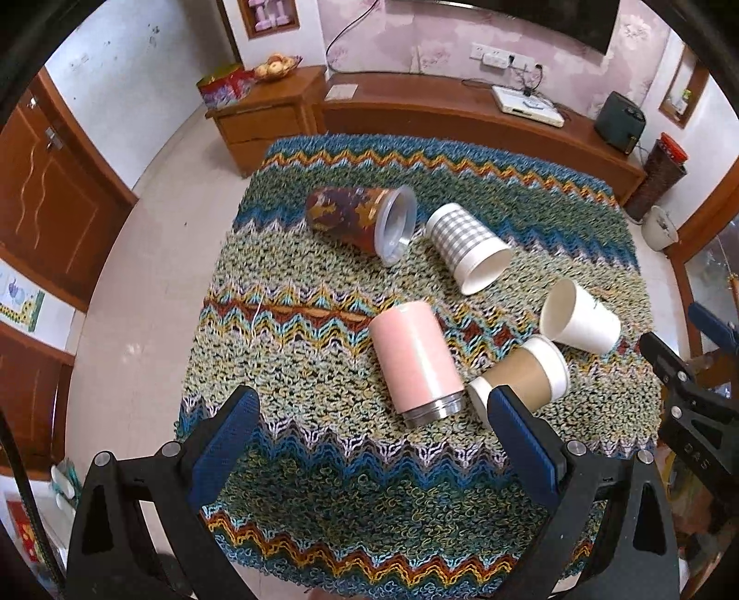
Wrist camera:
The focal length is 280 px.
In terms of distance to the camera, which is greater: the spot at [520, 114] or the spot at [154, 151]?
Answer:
It's the spot at [154, 151].
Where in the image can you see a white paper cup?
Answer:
[579, 318]
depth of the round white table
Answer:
This image doesn't seem to have a round white table in it.
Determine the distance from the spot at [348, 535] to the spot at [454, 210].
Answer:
About 35.5 cm apart.
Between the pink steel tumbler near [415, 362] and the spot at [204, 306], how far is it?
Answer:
27.1 cm or so.
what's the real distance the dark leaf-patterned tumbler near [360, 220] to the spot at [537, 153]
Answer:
They're about 122.9 cm apart.
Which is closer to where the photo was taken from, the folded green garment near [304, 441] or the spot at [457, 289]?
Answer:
I can't spot any folded green garment.
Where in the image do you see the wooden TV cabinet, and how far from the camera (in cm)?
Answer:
[461, 110], 90.9 cm
